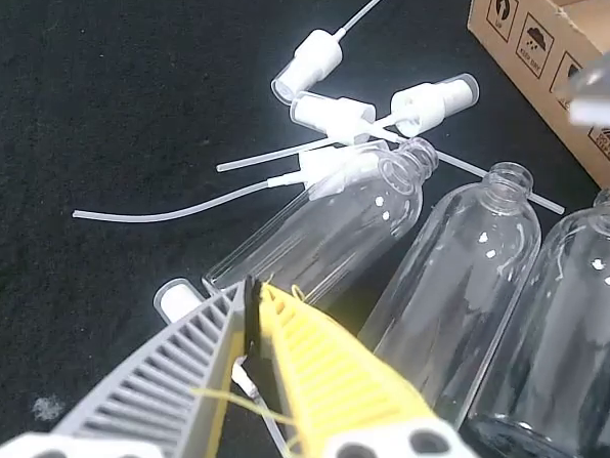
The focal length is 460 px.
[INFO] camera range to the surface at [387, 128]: 25.2 cm
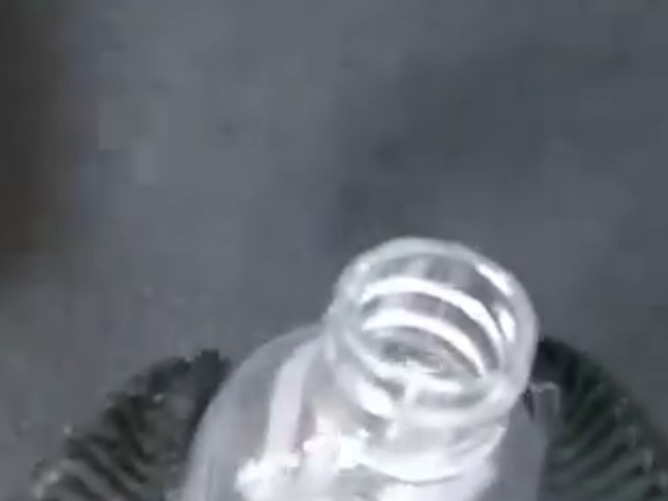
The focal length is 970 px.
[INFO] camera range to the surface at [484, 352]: 11.6 cm
